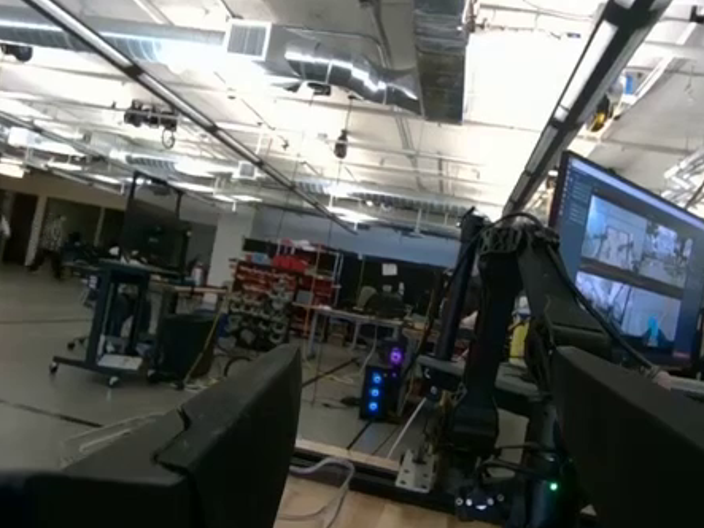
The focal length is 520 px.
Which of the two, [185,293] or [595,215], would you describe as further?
[185,293]

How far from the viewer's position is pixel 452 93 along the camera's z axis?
3.342 meters

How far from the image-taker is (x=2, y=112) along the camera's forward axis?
466.5cm

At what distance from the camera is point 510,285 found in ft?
2.184

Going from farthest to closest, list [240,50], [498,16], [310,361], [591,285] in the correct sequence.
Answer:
[310,361]
[240,50]
[498,16]
[591,285]

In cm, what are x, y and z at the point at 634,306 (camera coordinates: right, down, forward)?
(57.7, 8.6, 100.9)

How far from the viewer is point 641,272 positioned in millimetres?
1031

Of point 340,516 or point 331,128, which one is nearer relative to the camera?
point 340,516

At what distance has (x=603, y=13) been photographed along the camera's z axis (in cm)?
206.1

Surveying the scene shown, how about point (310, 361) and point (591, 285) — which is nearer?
point (591, 285)

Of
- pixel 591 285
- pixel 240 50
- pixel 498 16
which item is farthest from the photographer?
pixel 240 50

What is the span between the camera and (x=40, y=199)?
4.860 metres

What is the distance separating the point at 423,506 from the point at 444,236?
4257 millimetres

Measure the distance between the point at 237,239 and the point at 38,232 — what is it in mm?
1798

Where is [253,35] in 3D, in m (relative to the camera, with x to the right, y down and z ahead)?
(-0.607, -1.417, 3.266)

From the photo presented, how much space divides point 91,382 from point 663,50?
3.723 m

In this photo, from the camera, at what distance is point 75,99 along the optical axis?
457.0 centimetres

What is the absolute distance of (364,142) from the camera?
4638 mm

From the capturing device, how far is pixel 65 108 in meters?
4.780

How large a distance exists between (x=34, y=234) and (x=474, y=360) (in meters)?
5.089

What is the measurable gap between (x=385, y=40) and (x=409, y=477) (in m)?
3.125

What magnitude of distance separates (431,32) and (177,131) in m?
2.808

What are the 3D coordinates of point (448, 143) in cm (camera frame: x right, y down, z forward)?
(84.8, -104.1, 445.7)
